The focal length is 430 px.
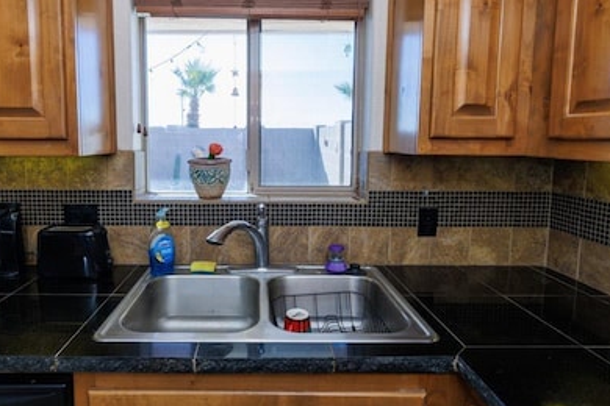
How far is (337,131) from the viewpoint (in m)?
1.82

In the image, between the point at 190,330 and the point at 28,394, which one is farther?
the point at 190,330

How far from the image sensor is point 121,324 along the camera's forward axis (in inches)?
44.3

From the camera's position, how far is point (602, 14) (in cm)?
108

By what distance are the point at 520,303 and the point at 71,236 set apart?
58.3 inches

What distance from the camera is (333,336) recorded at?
1.11 metres

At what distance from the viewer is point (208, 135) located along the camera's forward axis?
176 centimetres

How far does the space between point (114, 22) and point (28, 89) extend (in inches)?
19.7

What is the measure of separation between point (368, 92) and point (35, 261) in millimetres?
1466

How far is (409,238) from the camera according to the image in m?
1.73

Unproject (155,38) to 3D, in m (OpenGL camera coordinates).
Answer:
(-0.63, 0.69, -1.68)

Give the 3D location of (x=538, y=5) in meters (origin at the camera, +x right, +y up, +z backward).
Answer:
(0.67, 0.58, -1.29)

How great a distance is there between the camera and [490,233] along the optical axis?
176 cm

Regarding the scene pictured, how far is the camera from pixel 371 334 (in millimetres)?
1123

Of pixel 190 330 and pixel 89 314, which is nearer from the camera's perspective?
pixel 89 314

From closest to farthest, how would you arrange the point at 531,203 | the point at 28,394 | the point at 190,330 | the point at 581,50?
the point at 28,394 < the point at 581,50 < the point at 190,330 < the point at 531,203

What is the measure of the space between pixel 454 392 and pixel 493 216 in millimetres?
867

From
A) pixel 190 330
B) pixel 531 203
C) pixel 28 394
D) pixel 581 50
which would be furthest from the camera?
pixel 531 203

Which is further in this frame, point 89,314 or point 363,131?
point 363,131

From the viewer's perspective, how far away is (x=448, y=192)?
5.63 feet

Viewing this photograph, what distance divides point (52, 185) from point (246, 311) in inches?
35.0

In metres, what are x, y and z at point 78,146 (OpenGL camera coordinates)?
(-0.70, 0.18, -1.23)

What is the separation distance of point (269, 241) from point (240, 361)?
0.72 metres
